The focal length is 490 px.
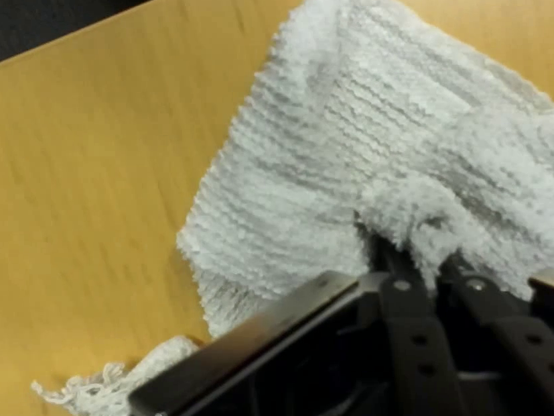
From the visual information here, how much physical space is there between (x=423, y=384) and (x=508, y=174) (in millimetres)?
88

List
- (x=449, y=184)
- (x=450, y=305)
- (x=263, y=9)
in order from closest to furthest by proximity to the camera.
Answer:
(x=450, y=305) → (x=449, y=184) → (x=263, y=9)

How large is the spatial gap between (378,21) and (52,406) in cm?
20.4

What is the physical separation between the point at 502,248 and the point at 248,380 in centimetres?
9.2

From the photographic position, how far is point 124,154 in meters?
0.19

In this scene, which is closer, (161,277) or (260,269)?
(260,269)

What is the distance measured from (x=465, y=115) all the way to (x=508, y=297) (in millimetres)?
63

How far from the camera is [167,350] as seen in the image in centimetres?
19.7

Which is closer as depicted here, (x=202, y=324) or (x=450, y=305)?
(x=450, y=305)

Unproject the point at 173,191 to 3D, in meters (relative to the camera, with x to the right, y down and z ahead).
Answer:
(-0.038, -0.006, 0.191)

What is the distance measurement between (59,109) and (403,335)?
0.513 feet

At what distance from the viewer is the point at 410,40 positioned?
15.4 centimetres

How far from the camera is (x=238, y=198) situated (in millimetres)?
166

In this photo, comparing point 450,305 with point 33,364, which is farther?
point 33,364

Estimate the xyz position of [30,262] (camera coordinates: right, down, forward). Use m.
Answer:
(-0.098, 0.022, 0.209)

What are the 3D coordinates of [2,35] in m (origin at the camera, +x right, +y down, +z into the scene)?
(-0.522, -0.329, 1.015)

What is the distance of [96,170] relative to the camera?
195 mm

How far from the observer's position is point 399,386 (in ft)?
0.26

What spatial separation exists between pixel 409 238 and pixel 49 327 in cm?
15.6

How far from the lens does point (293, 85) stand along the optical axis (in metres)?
0.15

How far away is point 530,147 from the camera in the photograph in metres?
0.15

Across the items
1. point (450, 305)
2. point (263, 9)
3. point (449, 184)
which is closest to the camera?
point (450, 305)

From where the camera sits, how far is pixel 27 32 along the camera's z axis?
3.294 ft
